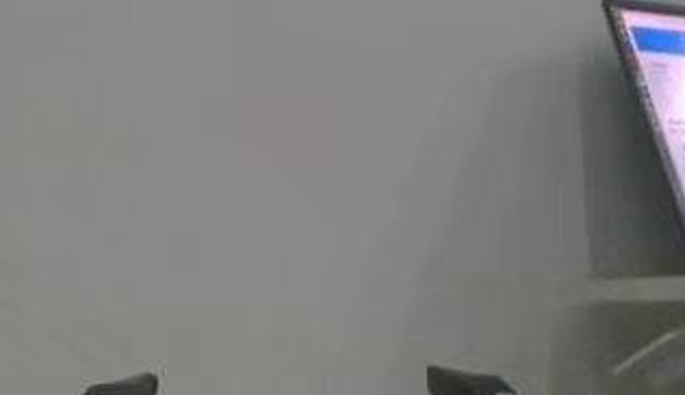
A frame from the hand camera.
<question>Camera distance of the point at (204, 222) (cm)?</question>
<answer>Somewhere near 53.9 cm.</answer>
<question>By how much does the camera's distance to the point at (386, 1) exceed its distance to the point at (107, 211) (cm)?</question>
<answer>9.7 cm farther.</answer>
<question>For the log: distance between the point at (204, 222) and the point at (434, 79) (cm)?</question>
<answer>~23.1 cm</answer>
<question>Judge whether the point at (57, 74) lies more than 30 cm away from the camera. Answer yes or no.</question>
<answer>Yes</answer>
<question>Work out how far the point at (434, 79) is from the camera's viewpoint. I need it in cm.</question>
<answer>About 61.9 cm from the camera.</answer>
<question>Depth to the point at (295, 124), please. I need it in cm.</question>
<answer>The point at (295, 124) sits about 57.4 cm away.</answer>
